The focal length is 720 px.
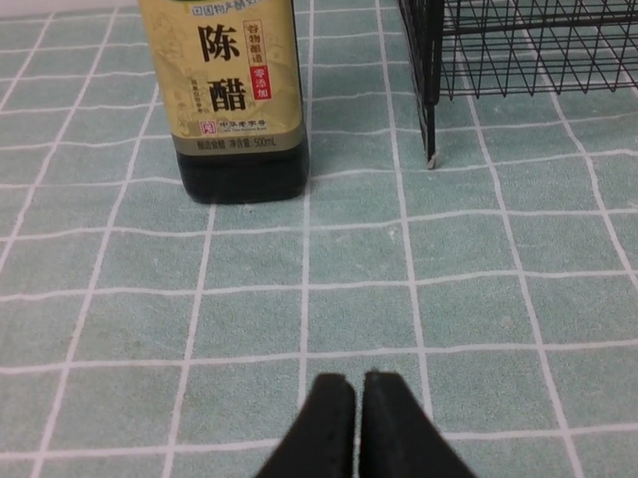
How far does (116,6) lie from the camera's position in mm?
559

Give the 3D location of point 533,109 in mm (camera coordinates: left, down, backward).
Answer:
(-126, -77, -425)

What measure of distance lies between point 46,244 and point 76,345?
2.82 inches

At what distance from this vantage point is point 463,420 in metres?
0.27

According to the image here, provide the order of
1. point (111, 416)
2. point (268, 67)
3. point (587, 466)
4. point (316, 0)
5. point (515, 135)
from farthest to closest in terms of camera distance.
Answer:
1. point (316, 0)
2. point (515, 135)
3. point (268, 67)
4. point (111, 416)
5. point (587, 466)

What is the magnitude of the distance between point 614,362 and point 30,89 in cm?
38.0

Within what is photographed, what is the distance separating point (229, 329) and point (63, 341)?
69 millimetres

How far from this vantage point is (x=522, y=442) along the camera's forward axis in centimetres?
26.0

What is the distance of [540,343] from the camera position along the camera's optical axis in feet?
0.96

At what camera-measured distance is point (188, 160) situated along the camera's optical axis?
1.152 feet

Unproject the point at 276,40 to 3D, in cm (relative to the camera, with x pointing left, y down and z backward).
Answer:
(1.8, -8.5, -31.3)

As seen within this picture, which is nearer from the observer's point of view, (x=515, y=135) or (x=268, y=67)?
(x=268, y=67)

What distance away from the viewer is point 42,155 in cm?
41.3

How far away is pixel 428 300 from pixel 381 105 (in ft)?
0.54

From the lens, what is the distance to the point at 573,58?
46.5cm

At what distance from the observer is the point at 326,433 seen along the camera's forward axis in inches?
3.64

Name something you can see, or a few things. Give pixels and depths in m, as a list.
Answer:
- squarish bottle (225, 85): 0.324 m

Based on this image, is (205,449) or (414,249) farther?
(414,249)
